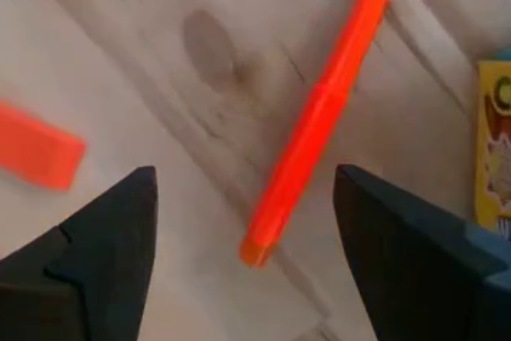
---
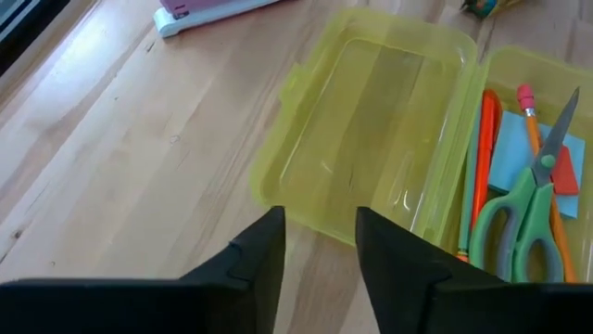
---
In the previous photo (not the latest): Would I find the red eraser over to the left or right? Left.
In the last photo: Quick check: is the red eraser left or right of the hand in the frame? Right.
